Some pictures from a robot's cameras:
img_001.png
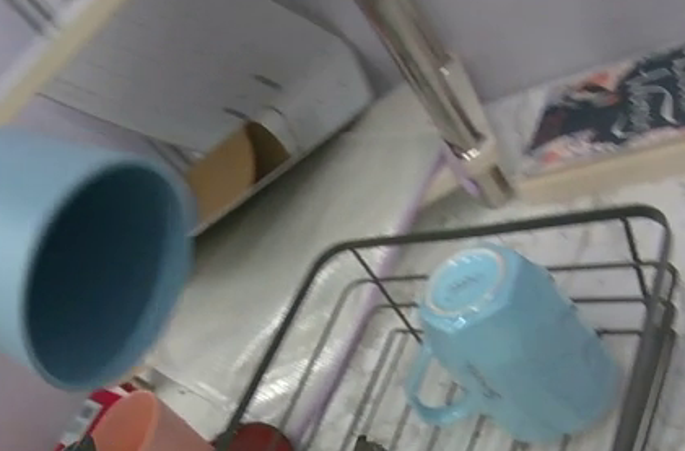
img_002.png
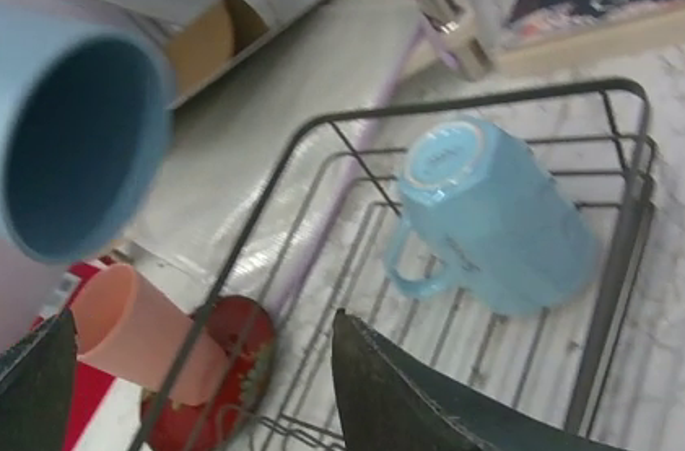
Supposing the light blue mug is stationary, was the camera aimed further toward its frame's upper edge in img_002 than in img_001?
no

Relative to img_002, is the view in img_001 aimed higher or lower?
higher

